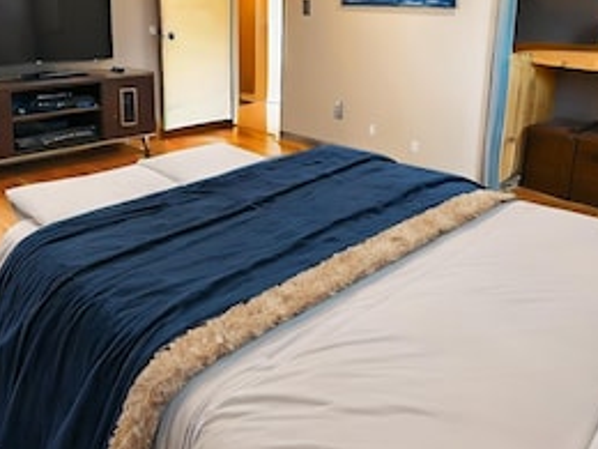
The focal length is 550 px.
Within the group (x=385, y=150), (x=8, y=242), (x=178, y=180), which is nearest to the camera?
(x=8, y=242)

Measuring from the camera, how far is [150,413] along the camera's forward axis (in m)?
1.06

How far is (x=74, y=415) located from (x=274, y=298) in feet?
1.49

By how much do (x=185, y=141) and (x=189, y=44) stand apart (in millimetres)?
897

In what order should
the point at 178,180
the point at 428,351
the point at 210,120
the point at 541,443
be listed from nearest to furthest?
the point at 541,443 → the point at 428,351 → the point at 178,180 → the point at 210,120

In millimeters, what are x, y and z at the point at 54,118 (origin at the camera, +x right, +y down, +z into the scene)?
(-1926, -869, 4282)

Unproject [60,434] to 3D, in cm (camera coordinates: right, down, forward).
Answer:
(-48, 41, 123)

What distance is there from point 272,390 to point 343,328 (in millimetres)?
244

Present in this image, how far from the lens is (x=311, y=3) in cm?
440

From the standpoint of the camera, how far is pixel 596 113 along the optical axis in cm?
381

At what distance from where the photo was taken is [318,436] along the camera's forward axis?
0.93m

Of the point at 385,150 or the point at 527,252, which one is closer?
the point at 527,252

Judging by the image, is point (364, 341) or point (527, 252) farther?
point (527, 252)

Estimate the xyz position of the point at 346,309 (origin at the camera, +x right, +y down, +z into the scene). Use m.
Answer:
(0.11, 0.18, 1.30)

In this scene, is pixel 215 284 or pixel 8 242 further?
pixel 8 242

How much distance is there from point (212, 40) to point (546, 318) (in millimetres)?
4491

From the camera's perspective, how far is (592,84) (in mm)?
3757

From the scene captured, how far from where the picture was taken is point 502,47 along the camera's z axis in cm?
334

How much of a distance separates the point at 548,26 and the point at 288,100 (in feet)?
7.48

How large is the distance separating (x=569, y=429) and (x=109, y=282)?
0.98m

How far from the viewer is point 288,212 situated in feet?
5.74

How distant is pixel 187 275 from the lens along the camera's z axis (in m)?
1.37

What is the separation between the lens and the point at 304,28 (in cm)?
455
